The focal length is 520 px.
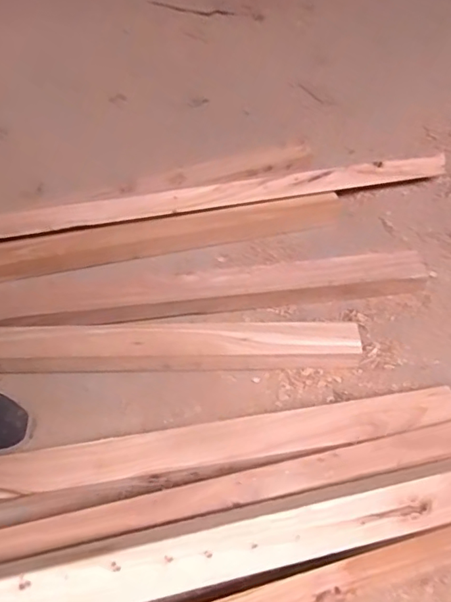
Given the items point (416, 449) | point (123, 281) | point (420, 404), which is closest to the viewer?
point (416, 449)

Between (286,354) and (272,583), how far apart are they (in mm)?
327

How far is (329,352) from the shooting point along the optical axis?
30.33 inches

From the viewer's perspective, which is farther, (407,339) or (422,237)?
(422,237)

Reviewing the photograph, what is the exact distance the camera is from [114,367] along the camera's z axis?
0.774 metres

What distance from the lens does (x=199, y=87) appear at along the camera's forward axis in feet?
4.627

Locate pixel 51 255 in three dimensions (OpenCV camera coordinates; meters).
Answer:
(-0.305, -0.076, 0.916)

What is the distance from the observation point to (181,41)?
63.19 inches

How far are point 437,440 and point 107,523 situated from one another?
40.9 centimetres

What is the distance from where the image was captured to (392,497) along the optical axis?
577 millimetres

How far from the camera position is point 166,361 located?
77.1 centimetres

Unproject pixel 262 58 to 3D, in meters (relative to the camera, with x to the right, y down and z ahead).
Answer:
(0.099, -0.668, 1.553)

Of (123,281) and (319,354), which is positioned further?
(123,281)

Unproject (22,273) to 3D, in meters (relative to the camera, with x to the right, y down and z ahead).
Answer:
(-0.354, -0.045, 0.904)

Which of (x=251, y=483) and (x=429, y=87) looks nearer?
(x=251, y=483)

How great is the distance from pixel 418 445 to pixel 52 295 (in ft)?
1.984

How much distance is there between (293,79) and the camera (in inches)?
55.82

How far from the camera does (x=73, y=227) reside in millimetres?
933

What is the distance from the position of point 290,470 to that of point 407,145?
817mm

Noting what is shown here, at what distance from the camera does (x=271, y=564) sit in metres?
0.534

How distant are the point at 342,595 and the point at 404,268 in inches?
20.76

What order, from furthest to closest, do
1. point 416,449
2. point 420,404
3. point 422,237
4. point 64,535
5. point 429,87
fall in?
point 429,87 > point 422,237 > point 420,404 > point 416,449 > point 64,535

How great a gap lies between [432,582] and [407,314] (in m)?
0.412
